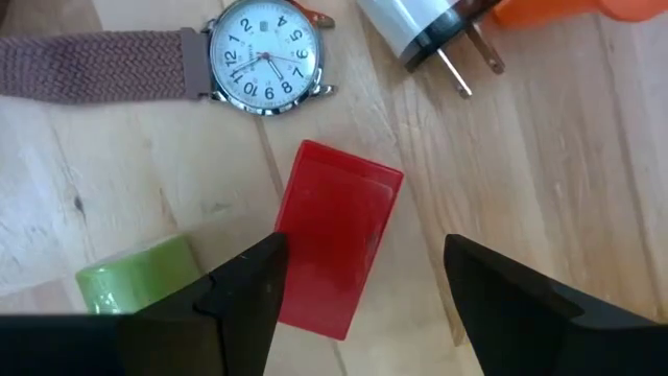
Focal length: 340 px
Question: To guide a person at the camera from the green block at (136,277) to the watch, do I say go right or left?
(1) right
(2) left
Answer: (1)

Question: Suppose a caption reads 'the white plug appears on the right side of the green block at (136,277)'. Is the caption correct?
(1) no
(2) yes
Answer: (2)

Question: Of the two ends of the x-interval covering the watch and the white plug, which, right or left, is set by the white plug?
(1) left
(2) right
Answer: (2)

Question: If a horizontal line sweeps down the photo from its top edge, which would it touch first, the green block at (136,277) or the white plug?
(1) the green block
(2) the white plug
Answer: (2)

